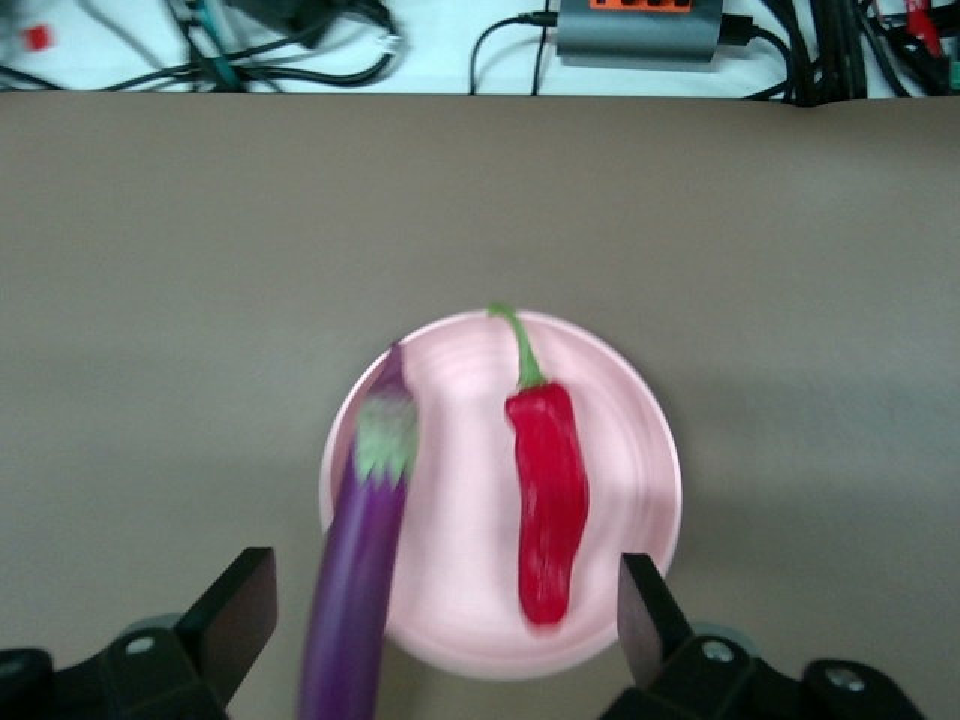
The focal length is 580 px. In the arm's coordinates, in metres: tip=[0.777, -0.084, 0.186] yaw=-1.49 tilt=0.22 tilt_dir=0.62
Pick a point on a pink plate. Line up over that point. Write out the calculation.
Pink plate: pixel (455, 615)
Where the gripper would land: (503, 501)
Offset right in the picture ≈ -0.029 m
Offset up in the picture ≈ -0.065 m
Picture right, in the arm's axes = (cos(yaw), sin(yaw)) = (cos(-1.49), sin(-1.49)) = (0.081, -0.997)
Picture up, in the arm's axes = (-sin(yaw), cos(yaw)) = (0.997, 0.081)
Move = offset right × picture right + offset up × picture up = -0.029 × (0.081, -0.997) + (-0.065) × (0.997, 0.081) = (-0.067, 0.024) m
New position = tip + move = (0.777, -0.084) + (-0.067, 0.024) = (0.710, -0.060) m
Distance to move = √((-0.067)² + 0.024²) = 0.071 m
Already lined up (within 0.02 m)? 0.071 ≥ 0.02, so no
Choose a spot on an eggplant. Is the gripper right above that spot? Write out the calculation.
Eggplant: pixel (345, 641)
Where the gripper would land: (503, 501)
Offset right in the picture ≈ -0.076 m
Offset up in the picture ≈ -0.061 m
Picture right, in the arm's axes = (cos(yaw), sin(yaw)) = (cos(-1.49), sin(-1.49)) = (0.081, -0.997)
Picture up, in the arm's axes = (-sin(yaw), cos(yaw)) = (0.997, 0.081)
Move = offset right × picture right + offset up × picture up = -0.076 × (0.081, -0.997) + (-0.061) × (0.997, 0.081) = (-0.067, 0.071) m
New position = tip + move = (0.777, -0.084) + (-0.067, 0.071) = (0.710, -0.013) m
Distance to move = √((-0.067)² + 0.071²) = 0.098 m
Lined up (within 0.02 m)? 0.098 ≥ 0.02, so no
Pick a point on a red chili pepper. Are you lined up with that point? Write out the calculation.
Red chili pepper: pixel (555, 494)
Where the gripper would land: (503, 501)
Offset right in the picture ≈ 0.031 m
Offset up in the picture ≈ 0.009 m
Picture right, in the arm's axes = (cos(yaw), sin(yaw)) = (cos(-1.49), sin(-1.49)) = (0.081, -0.997)
Picture up, in the arm's axes = (-sin(yaw), cos(yaw)) = (0.997, 0.081)
Move = offset right × picture right + offset up × picture up = 0.031 × (0.081, -0.997) + 0.009 × (0.997, 0.081) = (0.011, -0.030) m
New position = tip + move = (0.777, -0.084) + (0.011, -0.030) = (0.788, -0.114) m
Distance to move = √(0.011² + (-0.030)²) = 0.032 m
Lined up (within 0.02 m)? 0.032 ≥ 0.02, so no
